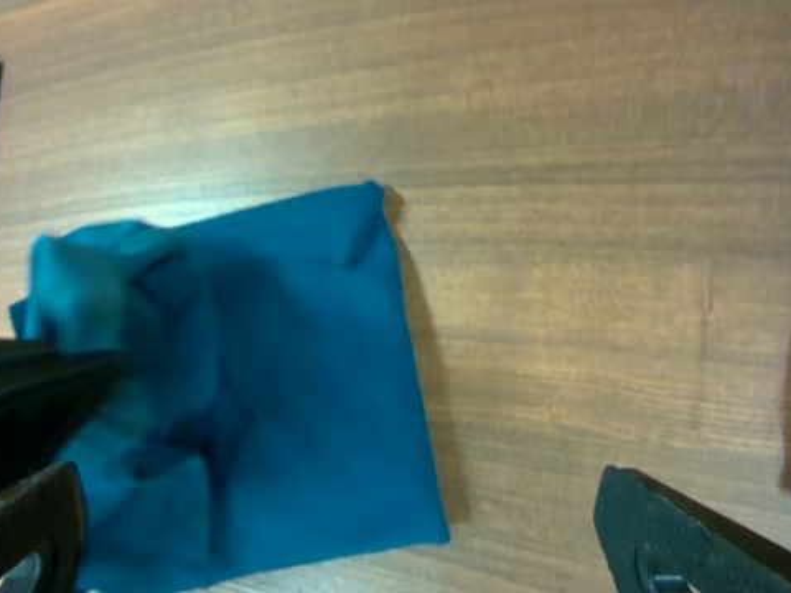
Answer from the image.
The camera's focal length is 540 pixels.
Question: Bucketing x into two bins where bin 0 is the left half, which does the part of the blue garment @ 252,458 fall in, column 0 or column 1?
Answer: column 0

Question: Does the right side of the frame lie nearer to the blue garment @ 252,458 than the left side does?
Answer: no

